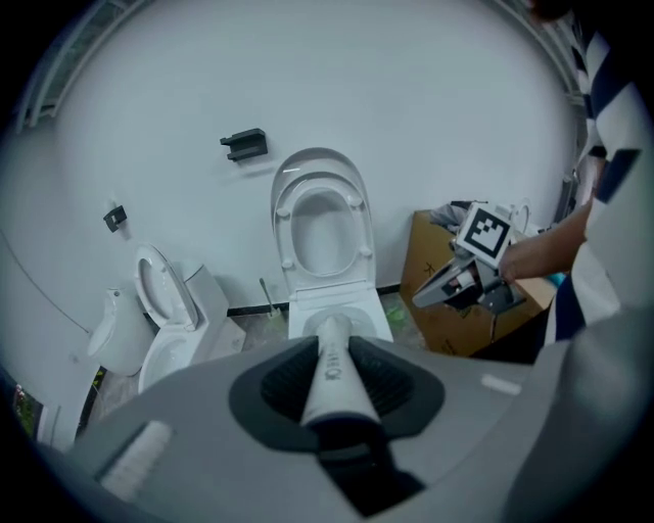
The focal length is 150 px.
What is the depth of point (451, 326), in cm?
58.3
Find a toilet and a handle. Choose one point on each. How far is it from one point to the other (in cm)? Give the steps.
Toilet: pixel (369, 315), depth ~ 55.8 cm
Handle: pixel (334, 361), depth ~ 9.2 cm
Difference in the image plane ~ 20.5 cm
Depth difference = 55.8 - 9.2 = 46.6 cm
Distance = sqrt(difference in the image plane**2 + depth difference**2) = sqrt(20.5**2 + 46.6**2) = 50.9 cm
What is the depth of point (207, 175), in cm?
58.8
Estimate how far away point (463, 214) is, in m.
0.52
